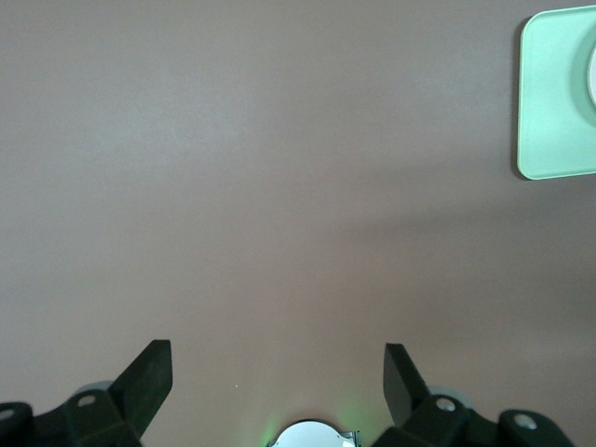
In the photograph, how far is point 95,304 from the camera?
2.195 feet

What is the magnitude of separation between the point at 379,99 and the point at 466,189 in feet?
0.725

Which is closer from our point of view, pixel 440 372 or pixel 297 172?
pixel 297 172

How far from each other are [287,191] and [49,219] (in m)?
0.423

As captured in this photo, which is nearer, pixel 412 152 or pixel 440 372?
pixel 412 152

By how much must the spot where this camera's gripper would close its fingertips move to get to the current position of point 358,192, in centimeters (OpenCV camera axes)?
(11.0, -12.4, 46.9)

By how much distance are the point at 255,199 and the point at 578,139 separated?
0.571 meters

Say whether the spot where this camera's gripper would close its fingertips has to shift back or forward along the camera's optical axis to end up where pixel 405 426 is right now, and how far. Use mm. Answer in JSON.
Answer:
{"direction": "back", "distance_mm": 71}

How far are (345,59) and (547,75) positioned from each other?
1.116ft

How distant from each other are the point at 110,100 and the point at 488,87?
63.0cm

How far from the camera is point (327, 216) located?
0.641 m

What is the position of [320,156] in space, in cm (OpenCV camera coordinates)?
(3.4, -12.1, 61.9)

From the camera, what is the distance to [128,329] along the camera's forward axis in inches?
26.79

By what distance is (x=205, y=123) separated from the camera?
60.4 centimetres

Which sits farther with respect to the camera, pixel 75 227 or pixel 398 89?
pixel 75 227

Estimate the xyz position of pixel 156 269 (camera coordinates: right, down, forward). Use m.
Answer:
(-0.263, 0.077, 0.657)

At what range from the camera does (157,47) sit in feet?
1.893

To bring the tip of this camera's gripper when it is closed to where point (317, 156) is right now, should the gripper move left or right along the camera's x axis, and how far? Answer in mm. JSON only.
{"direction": "right", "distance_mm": 38}

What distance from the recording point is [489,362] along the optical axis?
0.710m

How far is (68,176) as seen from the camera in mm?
618

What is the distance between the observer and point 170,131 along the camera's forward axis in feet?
1.986

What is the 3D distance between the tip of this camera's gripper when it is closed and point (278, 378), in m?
0.595

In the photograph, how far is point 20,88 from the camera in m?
0.586

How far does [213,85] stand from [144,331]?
1.529 feet

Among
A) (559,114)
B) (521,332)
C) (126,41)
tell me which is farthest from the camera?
(521,332)

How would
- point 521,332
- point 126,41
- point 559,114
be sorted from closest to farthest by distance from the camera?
point 126,41
point 559,114
point 521,332

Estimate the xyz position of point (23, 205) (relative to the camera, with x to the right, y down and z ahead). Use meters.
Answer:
(-0.486, -0.039, 0.627)
